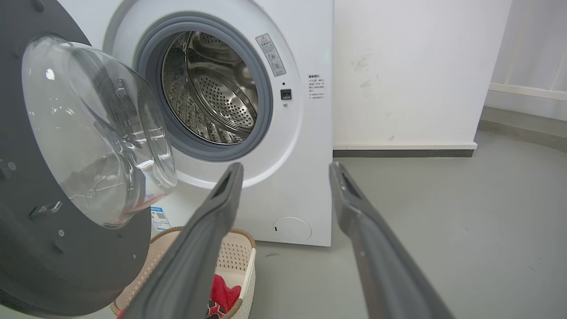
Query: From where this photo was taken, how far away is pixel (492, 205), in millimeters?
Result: The depth is 760 millimeters.
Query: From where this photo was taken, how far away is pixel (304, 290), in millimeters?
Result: The depth is 581 millimeters.
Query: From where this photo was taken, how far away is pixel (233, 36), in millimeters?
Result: The depth is 419 millimeters.
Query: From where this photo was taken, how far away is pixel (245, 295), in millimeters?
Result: The depth is 444 millimeters.
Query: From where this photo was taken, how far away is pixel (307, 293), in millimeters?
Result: The depth is 572 millimeters.
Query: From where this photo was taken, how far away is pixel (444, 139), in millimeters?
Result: The depth is 1024 millimeters.
